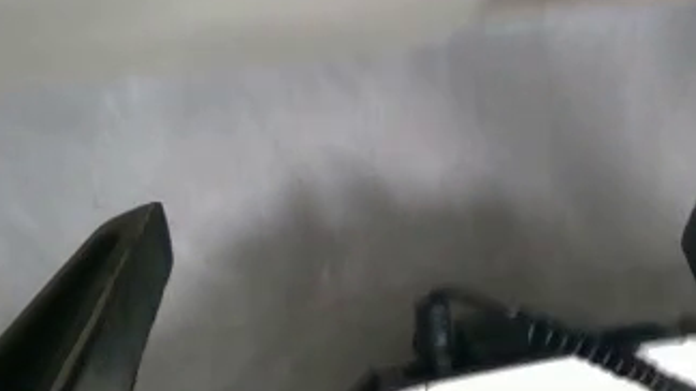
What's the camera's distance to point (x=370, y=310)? The camera is 67.0 centimetres from point (x=370, y=310).
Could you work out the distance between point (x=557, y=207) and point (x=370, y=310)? I'd say 20.8 centimetres.
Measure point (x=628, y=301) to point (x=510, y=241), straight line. Roughly 14.2 centimetres.
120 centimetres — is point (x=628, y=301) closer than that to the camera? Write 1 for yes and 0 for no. 1
